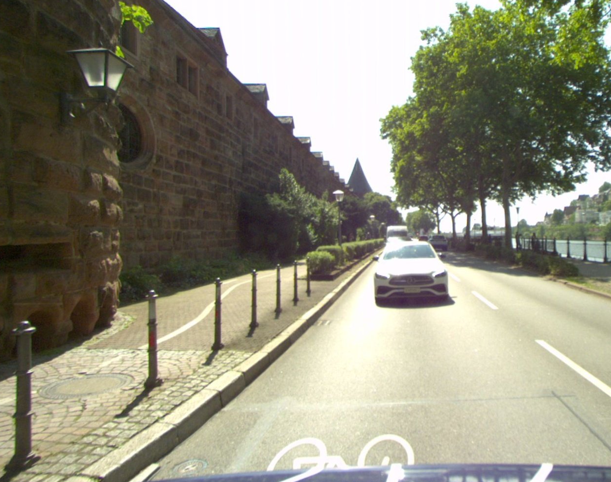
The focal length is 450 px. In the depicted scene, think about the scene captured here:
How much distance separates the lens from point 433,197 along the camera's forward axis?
69.1 m

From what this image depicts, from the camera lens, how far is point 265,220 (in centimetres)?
2269

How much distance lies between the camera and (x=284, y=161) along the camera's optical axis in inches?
1239

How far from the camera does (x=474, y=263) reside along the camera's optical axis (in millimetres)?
24746

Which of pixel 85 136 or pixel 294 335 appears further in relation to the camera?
pixel 294 335

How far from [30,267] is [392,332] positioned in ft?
17.8

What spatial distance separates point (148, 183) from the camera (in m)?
14.9

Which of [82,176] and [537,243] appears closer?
[82,176]

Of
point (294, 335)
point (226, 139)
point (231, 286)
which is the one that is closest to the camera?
point (294, 335)

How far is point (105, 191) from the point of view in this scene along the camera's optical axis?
7.59 m

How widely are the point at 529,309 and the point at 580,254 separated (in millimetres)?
16378

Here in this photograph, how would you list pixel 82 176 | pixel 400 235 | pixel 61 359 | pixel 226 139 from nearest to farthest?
1. pixel 61 359
2. pixel 82 176
3. pixel 226 139
4. pixel 400 235

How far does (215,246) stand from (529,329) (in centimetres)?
1443

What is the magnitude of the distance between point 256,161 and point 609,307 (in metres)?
19.2

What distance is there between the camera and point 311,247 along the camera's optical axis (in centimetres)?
3252

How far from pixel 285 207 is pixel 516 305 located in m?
14.3

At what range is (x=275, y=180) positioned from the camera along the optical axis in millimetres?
29175

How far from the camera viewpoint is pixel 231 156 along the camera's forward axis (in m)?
21.5

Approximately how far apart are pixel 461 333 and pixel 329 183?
45.0 meters

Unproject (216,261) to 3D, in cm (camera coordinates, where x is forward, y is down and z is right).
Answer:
(1989, 88, -343)

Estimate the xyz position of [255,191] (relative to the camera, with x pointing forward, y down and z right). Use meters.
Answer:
(24.84, -2.63, -2.33)

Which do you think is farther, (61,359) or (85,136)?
(85,136)

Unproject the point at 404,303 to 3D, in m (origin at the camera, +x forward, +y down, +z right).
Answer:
(10.94, 1.58, 2.58)
